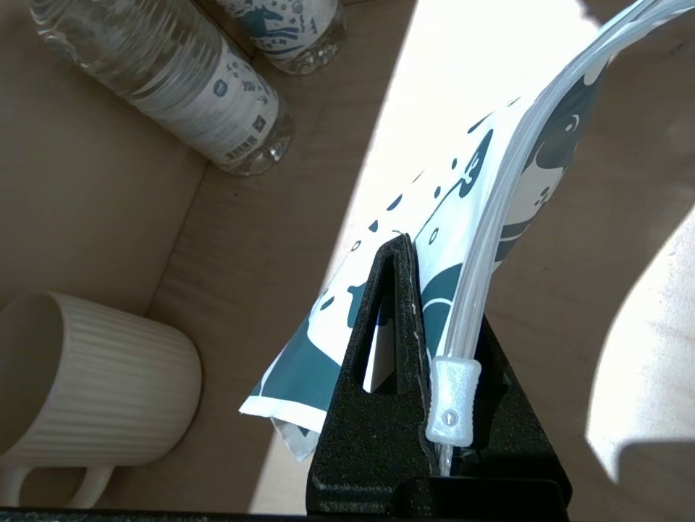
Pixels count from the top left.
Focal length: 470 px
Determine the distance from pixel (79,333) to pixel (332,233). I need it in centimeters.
15.0 cm.
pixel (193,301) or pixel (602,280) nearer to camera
Pixel (602,280).
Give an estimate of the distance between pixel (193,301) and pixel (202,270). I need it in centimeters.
2.4 cm.
